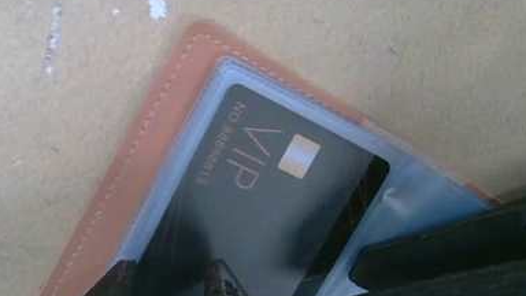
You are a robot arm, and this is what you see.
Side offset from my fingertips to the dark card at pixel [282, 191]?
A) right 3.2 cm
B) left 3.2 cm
A) right 3.2 cm
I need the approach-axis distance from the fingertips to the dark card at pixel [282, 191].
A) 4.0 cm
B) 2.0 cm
B) 2.0 cm
